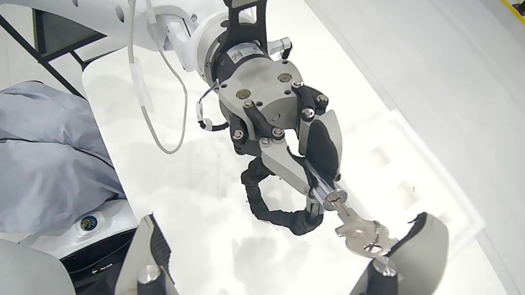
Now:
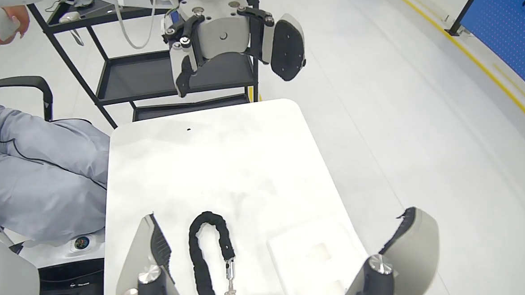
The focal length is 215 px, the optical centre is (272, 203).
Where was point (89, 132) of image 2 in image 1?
[46, 92]
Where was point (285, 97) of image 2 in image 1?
hidden
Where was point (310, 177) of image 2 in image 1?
[340, 82]
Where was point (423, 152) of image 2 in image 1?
[415, 55]
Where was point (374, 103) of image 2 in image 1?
[356, 6]
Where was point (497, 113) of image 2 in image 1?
[477, 5]
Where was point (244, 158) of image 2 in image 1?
hidden
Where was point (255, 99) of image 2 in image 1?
hidden
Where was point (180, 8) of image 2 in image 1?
moved
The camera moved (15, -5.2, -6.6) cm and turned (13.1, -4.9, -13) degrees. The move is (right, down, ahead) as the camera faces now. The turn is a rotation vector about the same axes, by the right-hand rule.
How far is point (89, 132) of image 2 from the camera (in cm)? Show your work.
Same point in image 1: (46, 92)
Lens distortion: too large to triangulate
Estimated depth ~ 78.6 cm
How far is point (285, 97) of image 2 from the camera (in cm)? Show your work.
Same point in image 1: hidden, so can't triangulate
Estimated depth ~ 155.3 cm
